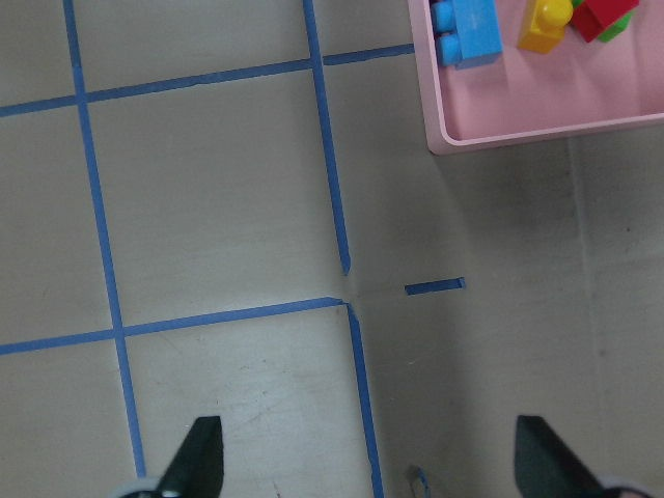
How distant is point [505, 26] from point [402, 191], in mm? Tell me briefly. 190 millimeters or so.
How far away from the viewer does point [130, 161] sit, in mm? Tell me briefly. Its depth is about 485 millimeters.
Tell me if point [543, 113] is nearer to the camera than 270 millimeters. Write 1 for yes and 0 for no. 0
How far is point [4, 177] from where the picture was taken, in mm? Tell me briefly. About 487 millimeters.
